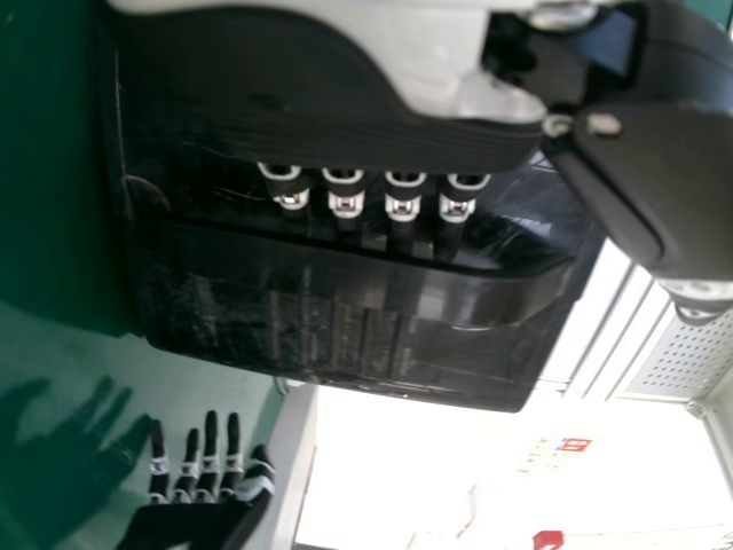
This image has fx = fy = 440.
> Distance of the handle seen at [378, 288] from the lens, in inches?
6.9 inches
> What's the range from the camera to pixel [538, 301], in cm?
17.5 centimetres
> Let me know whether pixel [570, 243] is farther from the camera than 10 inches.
No
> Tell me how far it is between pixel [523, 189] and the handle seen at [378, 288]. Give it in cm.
6.9 centimetres
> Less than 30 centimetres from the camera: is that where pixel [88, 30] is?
Yes
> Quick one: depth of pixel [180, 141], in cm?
16.5 centimetres
